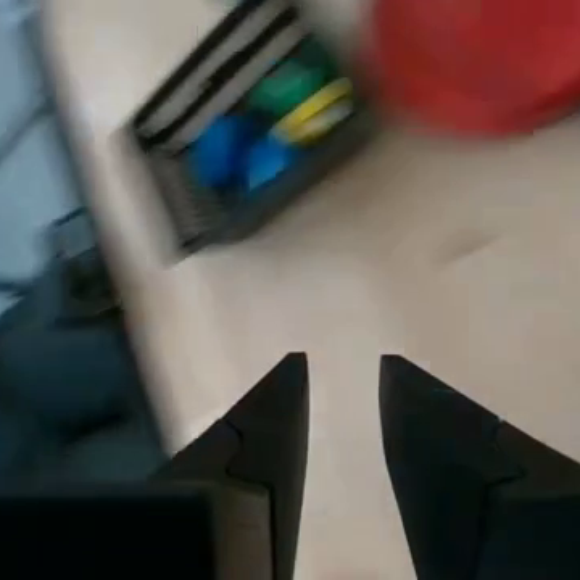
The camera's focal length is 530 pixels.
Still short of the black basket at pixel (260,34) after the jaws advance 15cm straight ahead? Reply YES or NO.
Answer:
YES
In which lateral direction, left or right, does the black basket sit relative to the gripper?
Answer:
Left
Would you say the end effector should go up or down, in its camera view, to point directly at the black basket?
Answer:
Up
